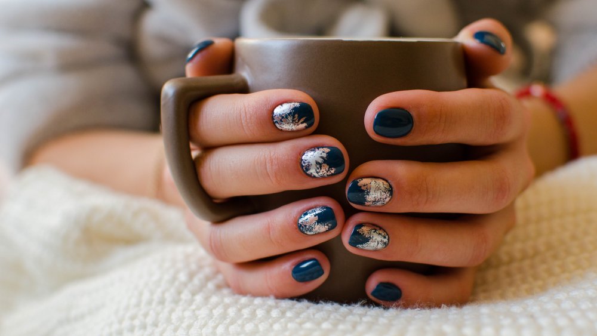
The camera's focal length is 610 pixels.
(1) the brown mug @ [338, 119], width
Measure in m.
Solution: 0.112m
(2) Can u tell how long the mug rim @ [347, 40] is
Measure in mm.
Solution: 80mm
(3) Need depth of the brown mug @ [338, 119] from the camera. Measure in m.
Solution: 0.216m
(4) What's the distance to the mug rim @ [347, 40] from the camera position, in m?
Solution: 0.211m
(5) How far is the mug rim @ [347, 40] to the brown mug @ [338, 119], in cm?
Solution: 2.8cm
